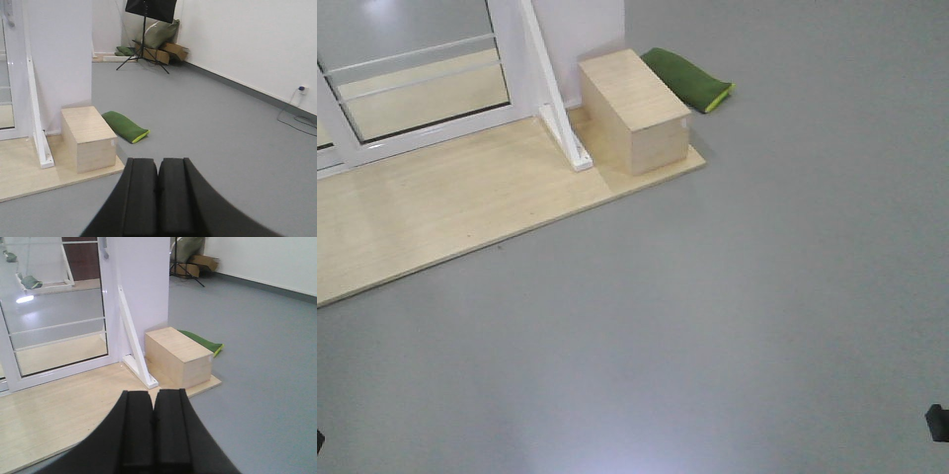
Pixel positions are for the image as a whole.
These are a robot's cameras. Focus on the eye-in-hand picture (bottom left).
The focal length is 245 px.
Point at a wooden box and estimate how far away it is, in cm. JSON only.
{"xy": [178, 358], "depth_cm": 149.5}
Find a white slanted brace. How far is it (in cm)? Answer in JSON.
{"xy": [134, 348], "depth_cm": 158.2}
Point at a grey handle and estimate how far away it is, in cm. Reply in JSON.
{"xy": [104, 249], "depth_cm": 144.9}
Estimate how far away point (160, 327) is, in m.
1.907
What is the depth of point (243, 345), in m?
2.150
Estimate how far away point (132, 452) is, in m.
0.091
